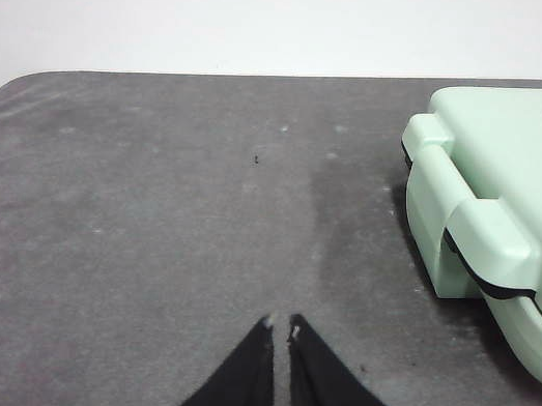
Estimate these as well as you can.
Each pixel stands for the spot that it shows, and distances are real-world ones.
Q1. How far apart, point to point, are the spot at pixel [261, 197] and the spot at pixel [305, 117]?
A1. 19.1 cm

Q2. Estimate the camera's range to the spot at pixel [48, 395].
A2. 23.9 cm

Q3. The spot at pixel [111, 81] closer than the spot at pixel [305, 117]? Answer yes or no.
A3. No

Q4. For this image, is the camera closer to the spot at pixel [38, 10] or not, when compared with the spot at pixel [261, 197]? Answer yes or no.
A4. No

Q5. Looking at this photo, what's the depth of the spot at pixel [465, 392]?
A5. 23.9 cm

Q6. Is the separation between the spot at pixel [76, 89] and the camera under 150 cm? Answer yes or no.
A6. Yes

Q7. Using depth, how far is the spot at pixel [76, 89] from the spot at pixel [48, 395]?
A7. 49.4 cm

